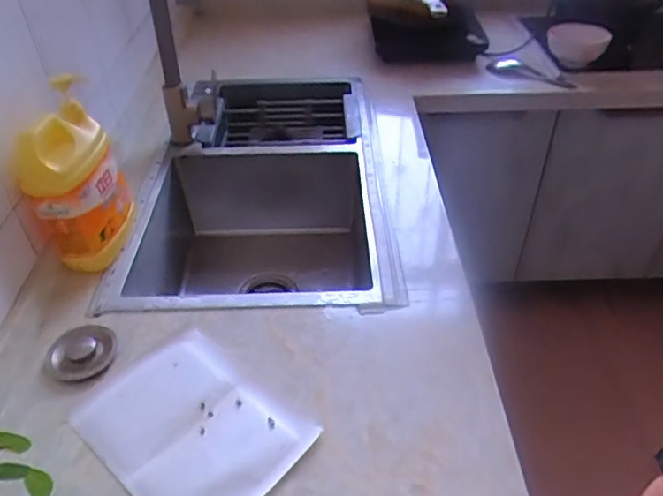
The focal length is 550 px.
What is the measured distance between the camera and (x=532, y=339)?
1759mm

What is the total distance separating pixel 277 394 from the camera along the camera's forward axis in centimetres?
65.6

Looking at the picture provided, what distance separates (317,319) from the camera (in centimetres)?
74.5

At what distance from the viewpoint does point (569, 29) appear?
1085mm

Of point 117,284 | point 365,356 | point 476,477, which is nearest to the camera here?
point 476,477

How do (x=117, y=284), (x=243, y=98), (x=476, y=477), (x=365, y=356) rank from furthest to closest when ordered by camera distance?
(x=243, y=98) > (x=117, y=284) > (x=365, y=356) > (x=476, y=477)

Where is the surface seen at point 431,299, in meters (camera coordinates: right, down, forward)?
(0.139, 0.071, 0.758)

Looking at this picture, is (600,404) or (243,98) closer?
(243,98)

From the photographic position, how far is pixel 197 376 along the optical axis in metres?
0.671

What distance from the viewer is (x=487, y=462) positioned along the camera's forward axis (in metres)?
0.603

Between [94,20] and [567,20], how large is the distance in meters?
0.896

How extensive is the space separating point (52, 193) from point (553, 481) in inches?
65.89

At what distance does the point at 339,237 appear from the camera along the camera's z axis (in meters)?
1.213

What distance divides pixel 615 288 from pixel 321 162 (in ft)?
3.409

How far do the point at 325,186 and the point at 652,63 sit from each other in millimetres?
787

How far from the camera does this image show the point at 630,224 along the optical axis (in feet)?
4.866

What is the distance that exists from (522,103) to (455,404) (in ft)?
2.839

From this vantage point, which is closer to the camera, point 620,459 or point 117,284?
point 117,284

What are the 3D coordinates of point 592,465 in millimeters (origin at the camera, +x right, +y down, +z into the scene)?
(811, 677, 1705)

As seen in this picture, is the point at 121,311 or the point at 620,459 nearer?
the point at 121,311

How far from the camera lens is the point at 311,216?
52.53 inches

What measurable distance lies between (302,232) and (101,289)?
49.4cm

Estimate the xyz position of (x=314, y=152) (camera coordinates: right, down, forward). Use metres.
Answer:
(-0.036, -0.201, 1.150)
